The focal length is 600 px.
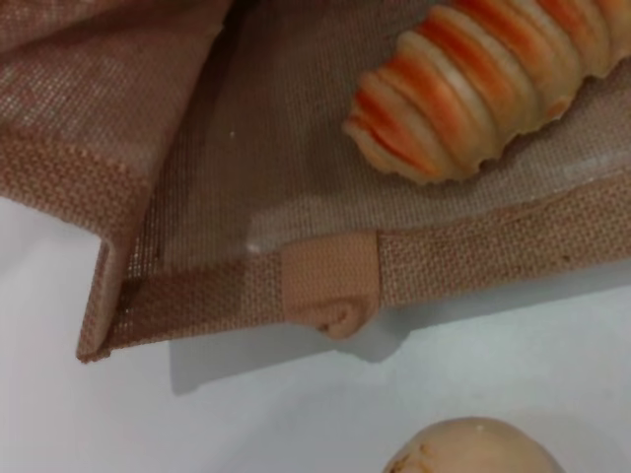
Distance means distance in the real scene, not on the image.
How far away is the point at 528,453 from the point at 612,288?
7.1cm

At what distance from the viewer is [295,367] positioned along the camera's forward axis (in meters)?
0.262

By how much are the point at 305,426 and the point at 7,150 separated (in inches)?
6.07

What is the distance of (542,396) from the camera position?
0.728 feet

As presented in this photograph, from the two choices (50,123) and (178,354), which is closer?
(50,123)

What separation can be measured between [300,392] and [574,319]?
114mm

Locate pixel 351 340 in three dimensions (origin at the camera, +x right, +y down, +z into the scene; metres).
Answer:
(0.013, 0.044, 0.257)

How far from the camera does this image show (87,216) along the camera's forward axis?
0.574ft

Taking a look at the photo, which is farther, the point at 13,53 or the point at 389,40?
the point at 389,40

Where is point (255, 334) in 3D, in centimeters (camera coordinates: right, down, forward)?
(-3.0, 4.4, 27.4)

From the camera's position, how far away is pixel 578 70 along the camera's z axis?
0.709 ft

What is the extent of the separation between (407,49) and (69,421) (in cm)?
23.5

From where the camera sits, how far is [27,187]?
0.171m

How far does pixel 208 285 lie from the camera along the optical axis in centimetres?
23.5

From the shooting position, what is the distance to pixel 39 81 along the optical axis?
19.1cm

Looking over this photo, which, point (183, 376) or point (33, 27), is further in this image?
point (183, 376)

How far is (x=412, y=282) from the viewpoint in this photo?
224 millimetres

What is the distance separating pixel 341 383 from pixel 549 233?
0.339ft

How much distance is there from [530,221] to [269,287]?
3.98 inches

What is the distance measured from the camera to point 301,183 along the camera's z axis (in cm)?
25.7

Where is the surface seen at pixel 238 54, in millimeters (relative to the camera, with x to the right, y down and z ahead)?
(-42, -91, 298)
